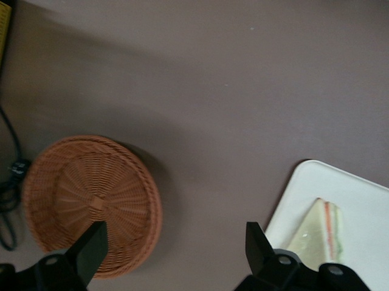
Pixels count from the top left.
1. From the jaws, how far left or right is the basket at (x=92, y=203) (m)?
0.208 m to the left
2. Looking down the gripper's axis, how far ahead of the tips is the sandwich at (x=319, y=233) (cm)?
22.9 cm
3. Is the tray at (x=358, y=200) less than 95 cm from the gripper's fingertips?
Yes
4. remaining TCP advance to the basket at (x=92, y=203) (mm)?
324 mm
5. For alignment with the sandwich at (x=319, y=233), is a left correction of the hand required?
No
